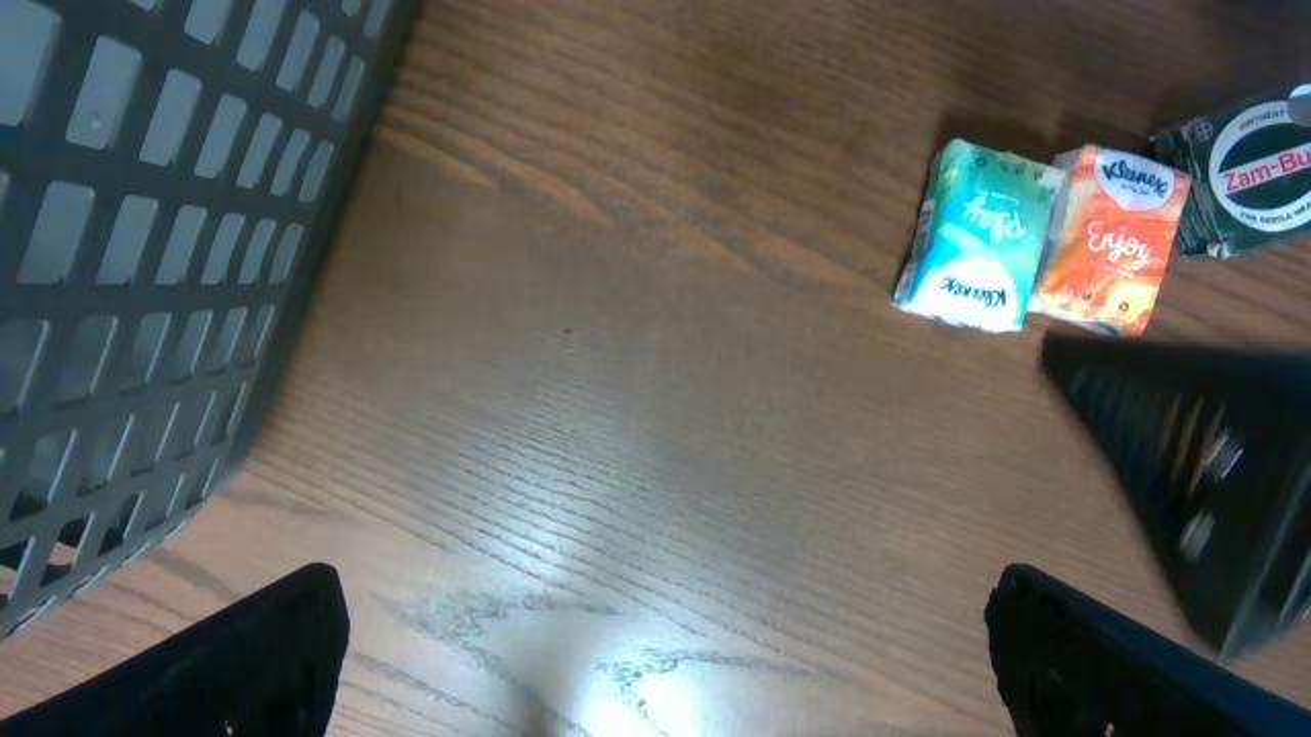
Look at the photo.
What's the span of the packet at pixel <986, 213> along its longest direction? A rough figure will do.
0.07 metres
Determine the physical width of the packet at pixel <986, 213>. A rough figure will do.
0.05 metres
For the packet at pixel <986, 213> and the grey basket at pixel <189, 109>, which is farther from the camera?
the packet
